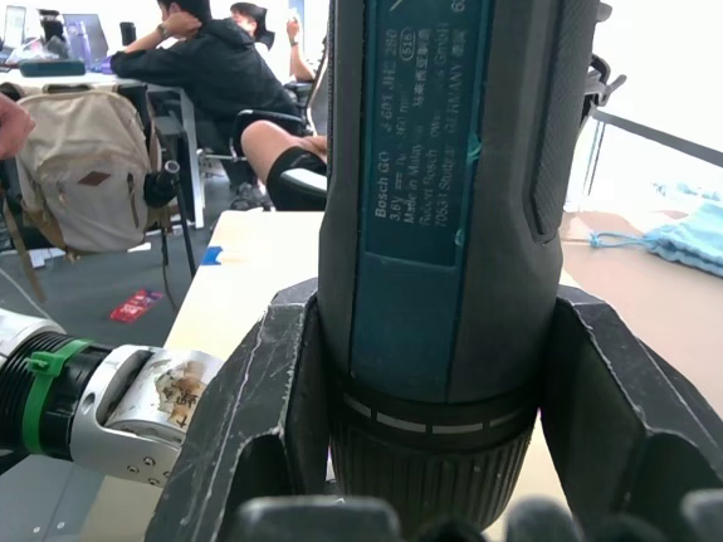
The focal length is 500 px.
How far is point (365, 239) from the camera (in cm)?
6.7
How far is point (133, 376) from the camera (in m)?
0.237
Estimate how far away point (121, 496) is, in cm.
26.3
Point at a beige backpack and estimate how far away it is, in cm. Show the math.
Pixel: (78, 172)
Edges: (78, 92), (91, 253)
Size in pixels = √((91 - 78)² + (253 - 92)²) = 162 px
Physical size ≈ 39.9 cm
Distance = focal length · physical size / size in pixels = 500 · 39.9 / 162 = 123.1 cm
